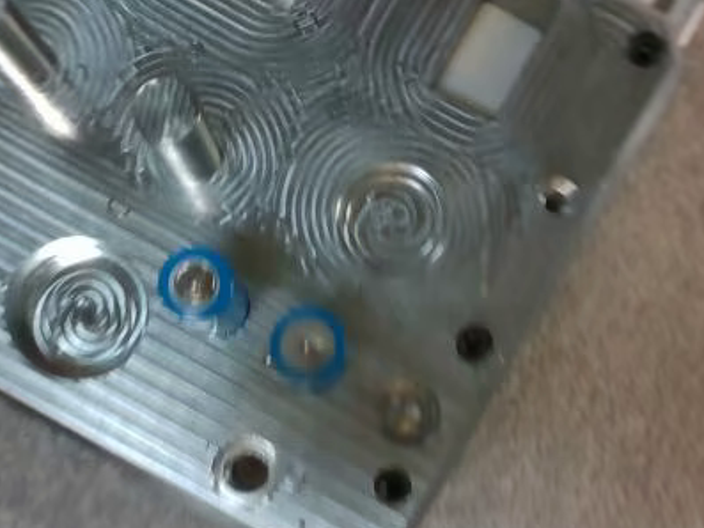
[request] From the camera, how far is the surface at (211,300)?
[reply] Approximately 25.6 cm.
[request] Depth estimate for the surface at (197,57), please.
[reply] Approximately 31.0 cm.
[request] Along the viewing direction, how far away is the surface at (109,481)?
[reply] Approximately 35.0 cm.
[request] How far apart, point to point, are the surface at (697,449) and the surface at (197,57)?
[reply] Approximately 20.2 cm.
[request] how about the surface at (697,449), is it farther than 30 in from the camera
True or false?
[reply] False.
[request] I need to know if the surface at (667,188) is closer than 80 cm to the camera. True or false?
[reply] True.
